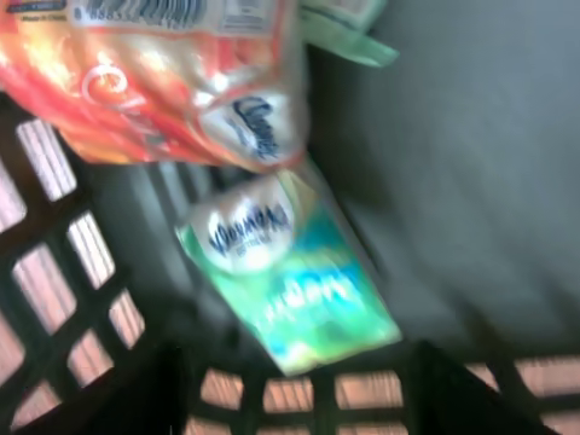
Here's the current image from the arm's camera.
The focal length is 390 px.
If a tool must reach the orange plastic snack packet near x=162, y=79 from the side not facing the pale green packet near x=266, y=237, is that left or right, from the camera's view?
left

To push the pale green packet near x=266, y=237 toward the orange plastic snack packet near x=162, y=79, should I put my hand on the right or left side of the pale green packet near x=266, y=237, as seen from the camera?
right

